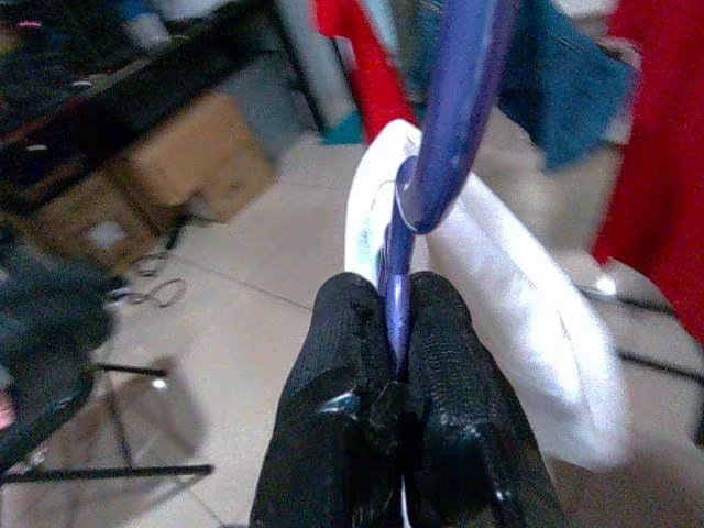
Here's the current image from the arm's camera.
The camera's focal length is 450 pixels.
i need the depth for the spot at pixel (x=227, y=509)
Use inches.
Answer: 37.2 inches
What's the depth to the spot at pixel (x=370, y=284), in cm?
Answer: 8.4 centimetres
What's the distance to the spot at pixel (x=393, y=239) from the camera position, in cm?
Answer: 7.5 centimetres
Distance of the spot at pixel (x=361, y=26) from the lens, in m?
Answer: 0.687 metres
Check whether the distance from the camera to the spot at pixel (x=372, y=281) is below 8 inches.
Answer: Yes
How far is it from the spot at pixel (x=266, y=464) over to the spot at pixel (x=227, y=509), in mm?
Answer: 1058 millimetres
